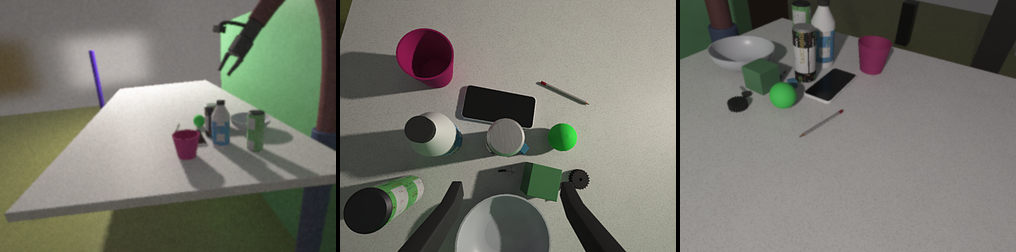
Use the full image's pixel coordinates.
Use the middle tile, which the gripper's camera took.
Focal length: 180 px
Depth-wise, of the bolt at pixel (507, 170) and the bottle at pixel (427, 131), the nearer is the bottle.
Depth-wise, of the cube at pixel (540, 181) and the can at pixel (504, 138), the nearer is the can.
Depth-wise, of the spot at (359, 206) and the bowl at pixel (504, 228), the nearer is the spot at (359, 206).
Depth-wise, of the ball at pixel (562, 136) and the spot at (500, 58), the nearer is the ball at pixel (562, 136).
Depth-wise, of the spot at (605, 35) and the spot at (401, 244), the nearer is the spot at (401, 244).
